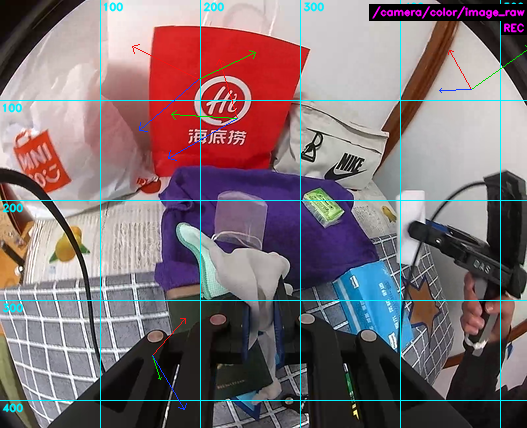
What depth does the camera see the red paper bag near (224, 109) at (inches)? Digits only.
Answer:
10
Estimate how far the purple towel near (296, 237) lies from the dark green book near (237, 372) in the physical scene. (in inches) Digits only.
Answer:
9
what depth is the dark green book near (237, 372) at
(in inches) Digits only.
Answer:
6
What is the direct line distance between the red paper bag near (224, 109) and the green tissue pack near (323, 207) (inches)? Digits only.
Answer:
10
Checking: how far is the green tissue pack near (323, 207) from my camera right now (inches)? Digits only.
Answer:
14
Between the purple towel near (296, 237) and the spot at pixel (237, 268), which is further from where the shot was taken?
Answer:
purple towel near (296, 237)
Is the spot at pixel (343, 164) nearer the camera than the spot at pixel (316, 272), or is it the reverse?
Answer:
spot at pixel (316, 272)
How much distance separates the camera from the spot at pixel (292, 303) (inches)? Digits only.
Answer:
4
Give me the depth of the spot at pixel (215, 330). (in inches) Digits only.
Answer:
3
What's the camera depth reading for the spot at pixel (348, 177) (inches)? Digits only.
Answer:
17
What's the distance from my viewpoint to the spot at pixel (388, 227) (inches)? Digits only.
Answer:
18
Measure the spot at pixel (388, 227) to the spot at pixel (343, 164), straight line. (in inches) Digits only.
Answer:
8
